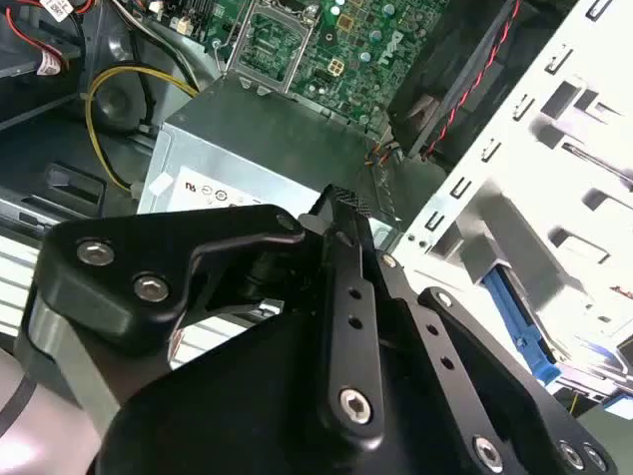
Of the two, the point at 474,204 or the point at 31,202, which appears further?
the point at 474,204

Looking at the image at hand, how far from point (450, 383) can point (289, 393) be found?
0.032 m

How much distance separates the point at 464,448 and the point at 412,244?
0.514ft

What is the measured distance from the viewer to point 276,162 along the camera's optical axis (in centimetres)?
22.1

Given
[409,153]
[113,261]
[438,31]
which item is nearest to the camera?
[113,261]

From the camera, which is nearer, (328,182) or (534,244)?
(328,182)

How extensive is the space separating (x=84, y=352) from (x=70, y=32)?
12.97 inches

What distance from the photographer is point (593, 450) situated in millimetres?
82

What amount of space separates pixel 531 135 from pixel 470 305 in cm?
20.8

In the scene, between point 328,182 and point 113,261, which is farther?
point 328,182

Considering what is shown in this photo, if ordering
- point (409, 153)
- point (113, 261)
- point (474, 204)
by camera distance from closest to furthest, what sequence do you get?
point (113, 261), point (409, 153), point (474, 204)

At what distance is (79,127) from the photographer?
32.4 centimetres

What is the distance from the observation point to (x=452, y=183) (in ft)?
0.637

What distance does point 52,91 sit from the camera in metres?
0.291

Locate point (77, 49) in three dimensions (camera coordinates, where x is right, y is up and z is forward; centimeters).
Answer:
(-18.6, 14.6, 30.3)

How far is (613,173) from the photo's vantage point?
1.153ft

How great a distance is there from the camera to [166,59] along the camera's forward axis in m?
0.319

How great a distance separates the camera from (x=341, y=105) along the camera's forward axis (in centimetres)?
32.6

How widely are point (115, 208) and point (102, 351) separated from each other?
0.682 feet

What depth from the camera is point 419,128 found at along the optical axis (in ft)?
0.674

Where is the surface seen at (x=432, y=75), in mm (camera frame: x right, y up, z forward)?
(66, 92, 223)

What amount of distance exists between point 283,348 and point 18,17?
0.979 feet

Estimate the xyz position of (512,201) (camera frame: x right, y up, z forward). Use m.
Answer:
(0.189, 0.035, 0.380)
